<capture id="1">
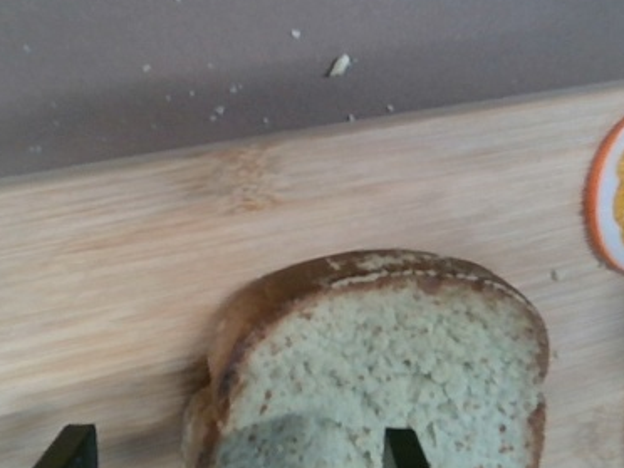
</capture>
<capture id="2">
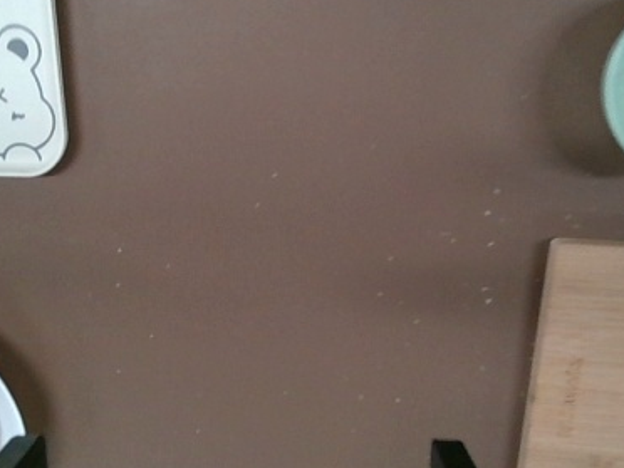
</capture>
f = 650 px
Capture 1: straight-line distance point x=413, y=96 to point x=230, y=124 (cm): 5.6
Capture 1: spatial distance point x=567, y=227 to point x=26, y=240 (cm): 15.8
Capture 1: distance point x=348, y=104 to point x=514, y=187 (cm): 5.6
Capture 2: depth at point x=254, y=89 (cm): 46.6
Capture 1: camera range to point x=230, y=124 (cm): 17.7
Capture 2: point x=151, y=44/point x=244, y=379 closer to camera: point x=151, y=44
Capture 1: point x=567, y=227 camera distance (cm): 20.5
